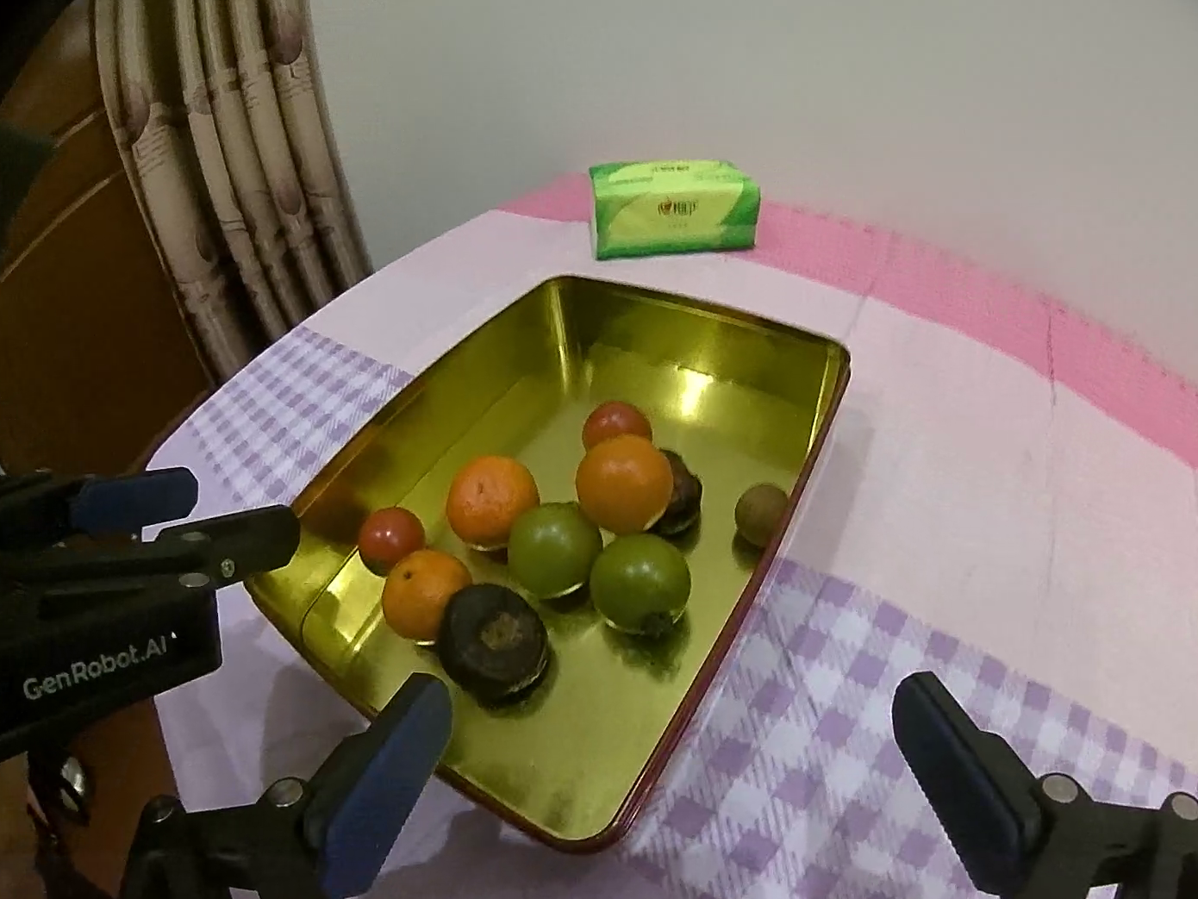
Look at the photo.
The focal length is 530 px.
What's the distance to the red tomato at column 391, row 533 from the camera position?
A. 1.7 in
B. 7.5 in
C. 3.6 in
B. 7.5 in
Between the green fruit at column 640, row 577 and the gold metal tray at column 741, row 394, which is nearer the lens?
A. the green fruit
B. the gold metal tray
A. the green fruit
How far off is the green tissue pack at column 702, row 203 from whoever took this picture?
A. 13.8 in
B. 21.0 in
A. 13.8 in
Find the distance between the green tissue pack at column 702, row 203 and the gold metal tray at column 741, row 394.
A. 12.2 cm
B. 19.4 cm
B. 19.4 cm
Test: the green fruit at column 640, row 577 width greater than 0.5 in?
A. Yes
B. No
A. Yes
